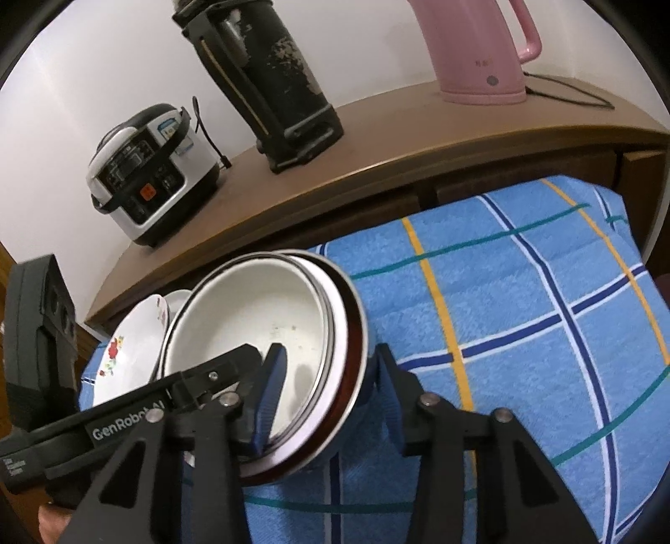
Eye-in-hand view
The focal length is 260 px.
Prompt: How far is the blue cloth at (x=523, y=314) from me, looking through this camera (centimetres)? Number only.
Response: 12.2

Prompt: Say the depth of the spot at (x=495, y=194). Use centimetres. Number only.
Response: 18.9

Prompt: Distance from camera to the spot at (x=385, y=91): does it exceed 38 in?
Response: No.

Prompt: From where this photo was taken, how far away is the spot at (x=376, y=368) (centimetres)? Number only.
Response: 10.2

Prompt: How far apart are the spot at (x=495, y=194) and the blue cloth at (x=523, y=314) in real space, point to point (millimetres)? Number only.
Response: 128

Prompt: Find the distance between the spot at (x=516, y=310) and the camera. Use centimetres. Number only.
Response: 12.5

